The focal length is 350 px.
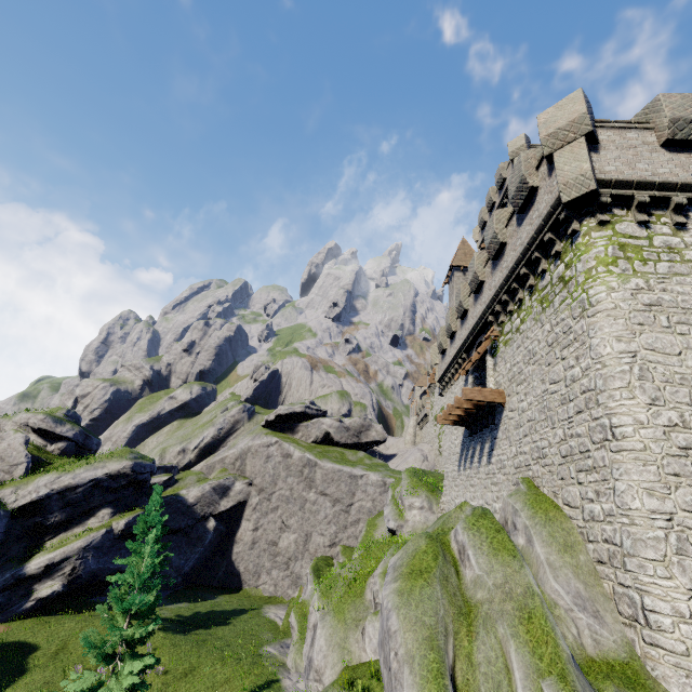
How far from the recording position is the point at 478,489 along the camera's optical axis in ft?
57.6

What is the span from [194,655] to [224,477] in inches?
815

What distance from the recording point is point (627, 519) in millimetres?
7582

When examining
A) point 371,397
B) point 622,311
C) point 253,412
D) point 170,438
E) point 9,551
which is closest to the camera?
point 622,311

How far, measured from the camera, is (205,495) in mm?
42562

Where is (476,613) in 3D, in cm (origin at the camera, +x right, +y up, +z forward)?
(274, -563, 728)

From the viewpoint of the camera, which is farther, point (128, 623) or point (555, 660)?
point (128, 623)

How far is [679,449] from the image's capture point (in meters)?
7.61

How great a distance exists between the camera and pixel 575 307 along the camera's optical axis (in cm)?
1030

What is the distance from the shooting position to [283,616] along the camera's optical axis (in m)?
34.8

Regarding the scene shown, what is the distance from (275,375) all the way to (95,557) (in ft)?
161

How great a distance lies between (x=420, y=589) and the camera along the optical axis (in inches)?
303

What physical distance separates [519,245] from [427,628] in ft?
42.7

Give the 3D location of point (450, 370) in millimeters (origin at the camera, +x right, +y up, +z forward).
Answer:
(7530, -1756, 24969)

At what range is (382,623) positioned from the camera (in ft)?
27.0

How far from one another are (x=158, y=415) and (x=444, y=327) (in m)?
63.8

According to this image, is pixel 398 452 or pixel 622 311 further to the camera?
pixel 398 452

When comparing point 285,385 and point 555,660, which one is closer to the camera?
point 555,660

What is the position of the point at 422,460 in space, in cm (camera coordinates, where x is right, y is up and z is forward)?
(1058, -1584, 4803)

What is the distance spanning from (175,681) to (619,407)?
103 ft

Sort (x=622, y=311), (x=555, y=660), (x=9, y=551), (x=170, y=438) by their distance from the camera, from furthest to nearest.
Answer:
(x=170, y=438)
(x=9, y=551)
(x=622, y=311)
(x=555, y=660)

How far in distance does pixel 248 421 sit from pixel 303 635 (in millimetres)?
39781

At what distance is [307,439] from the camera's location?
5059 centimetres
